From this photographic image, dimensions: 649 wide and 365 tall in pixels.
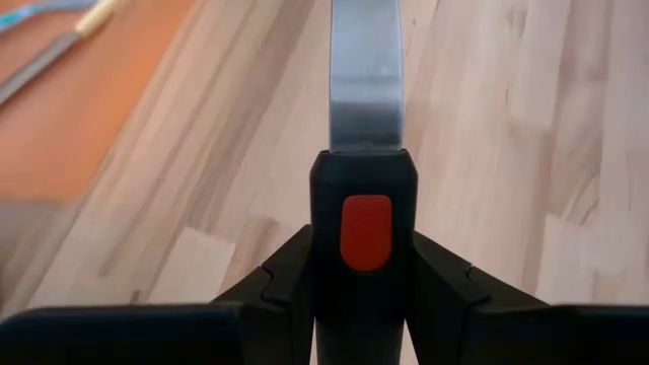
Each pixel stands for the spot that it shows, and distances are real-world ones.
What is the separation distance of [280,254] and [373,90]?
0.150ft

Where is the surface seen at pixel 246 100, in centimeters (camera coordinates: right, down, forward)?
(-6.6, -7.0, 27.0)

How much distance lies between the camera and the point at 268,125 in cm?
26.7

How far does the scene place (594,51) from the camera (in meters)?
0.330

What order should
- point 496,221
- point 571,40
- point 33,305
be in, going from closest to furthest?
1. point 33,305
2. point 496,221
3. point 571,40

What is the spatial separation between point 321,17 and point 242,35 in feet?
0.245

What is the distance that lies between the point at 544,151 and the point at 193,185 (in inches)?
11.78

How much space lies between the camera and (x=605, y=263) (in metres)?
0.269

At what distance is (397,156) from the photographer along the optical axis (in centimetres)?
7.7

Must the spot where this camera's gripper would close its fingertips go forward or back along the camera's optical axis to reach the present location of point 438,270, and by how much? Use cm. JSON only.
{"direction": "back", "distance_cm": 3.8}

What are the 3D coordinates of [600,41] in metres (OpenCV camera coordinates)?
(0.281, -0.148, 0.334)

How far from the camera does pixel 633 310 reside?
0.035 m

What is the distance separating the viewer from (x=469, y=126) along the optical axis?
0.288m

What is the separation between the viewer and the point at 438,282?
70mm

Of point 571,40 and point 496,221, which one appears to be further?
point 571,40

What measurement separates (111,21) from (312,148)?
0.203m

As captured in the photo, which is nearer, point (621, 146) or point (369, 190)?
point (369, 190)

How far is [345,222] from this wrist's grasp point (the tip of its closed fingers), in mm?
34

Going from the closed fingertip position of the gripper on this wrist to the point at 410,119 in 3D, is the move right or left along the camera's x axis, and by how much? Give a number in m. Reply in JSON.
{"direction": "right", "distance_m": 0.062}

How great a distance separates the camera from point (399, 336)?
0.091 m

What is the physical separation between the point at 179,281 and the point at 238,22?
22.1 centimetres

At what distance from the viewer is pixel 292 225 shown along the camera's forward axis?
24.7 centimetres

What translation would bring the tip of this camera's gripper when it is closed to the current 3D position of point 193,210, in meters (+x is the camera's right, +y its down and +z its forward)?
(-0.109, -0.001, 0.132)

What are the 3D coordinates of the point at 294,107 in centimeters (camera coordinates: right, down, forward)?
(-2.7, -6.4, 27.3)

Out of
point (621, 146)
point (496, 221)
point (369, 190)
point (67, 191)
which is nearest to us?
point (369, 190)

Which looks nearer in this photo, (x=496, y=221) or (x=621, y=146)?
(x=496, y=221)

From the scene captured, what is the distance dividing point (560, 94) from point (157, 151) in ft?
1.188
